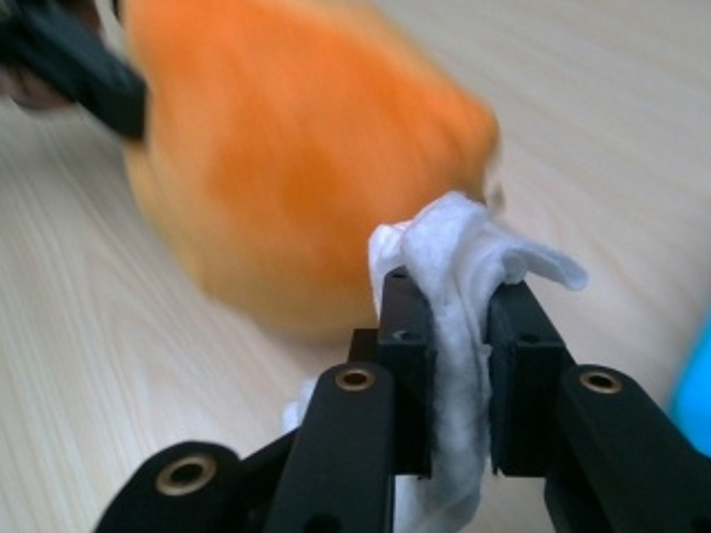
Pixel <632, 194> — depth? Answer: I'd estimate 22.9cm.
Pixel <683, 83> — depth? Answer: I'd estimate 27.4cm.
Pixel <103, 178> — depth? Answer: I'd estimate 29.4cm.
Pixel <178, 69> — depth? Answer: I'd estimate 13.4cm.
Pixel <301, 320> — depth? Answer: I'd estimate 16.5cm.
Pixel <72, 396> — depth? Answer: I'd estimate 21.1cm.
